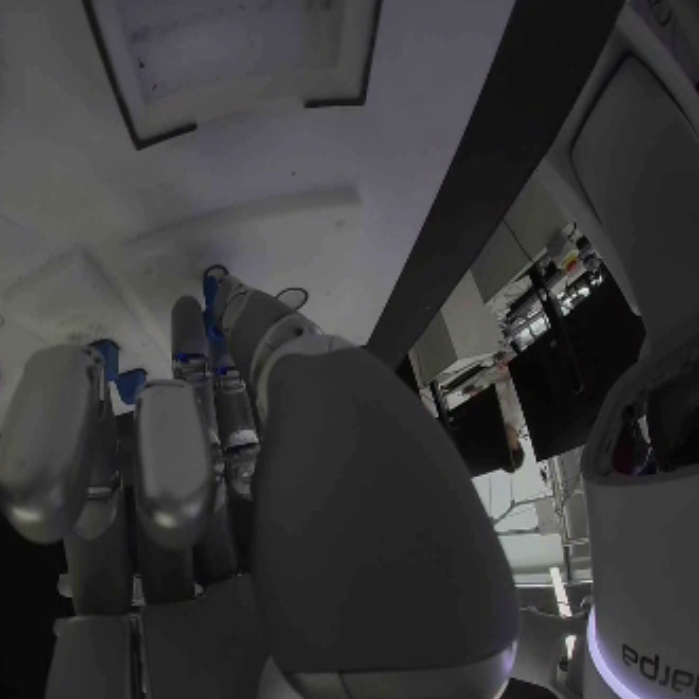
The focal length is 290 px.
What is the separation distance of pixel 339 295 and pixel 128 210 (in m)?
0.136

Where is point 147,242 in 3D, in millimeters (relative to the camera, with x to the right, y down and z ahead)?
(-83, -40, 99)

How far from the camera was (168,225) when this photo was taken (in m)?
0.100

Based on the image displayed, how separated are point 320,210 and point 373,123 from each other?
0.038m

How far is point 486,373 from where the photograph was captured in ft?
6.337

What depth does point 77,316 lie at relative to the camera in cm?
10.1

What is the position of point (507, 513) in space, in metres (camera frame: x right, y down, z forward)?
(2.227, 1.656, 3.388)

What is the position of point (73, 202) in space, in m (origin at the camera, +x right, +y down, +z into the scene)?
(-0.096, -0.049, 0.068)

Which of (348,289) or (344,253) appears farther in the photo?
(348,289)

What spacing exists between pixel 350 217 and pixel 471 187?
0.268 feet

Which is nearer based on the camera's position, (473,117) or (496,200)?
(473,117)

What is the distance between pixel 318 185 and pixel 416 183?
0.053 m

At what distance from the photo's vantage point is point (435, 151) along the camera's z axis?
12.9 cm

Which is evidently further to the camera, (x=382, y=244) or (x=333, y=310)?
(x=333, y=310)

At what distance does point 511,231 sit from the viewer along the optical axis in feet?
2.981

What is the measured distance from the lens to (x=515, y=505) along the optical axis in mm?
3320

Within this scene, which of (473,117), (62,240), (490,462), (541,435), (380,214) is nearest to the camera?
(62,240)

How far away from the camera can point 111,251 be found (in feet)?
0.301

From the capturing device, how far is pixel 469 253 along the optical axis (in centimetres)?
22.6

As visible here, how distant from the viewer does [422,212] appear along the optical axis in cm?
16.3

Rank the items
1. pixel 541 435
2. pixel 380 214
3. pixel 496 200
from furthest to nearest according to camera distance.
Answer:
pixel 541 435 → pixel 496 200 → pixel 380 214

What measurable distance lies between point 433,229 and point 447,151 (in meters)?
0.055

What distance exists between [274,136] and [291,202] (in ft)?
0.088
